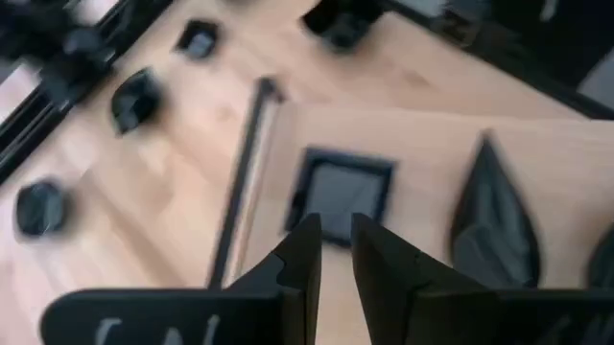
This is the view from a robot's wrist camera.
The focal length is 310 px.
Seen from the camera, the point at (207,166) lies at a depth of 425 millimeters.
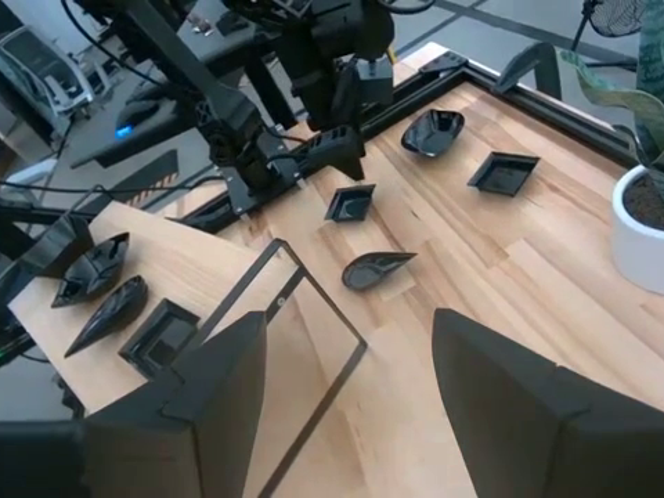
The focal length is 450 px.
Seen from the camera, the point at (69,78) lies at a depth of 3557 millimeters.
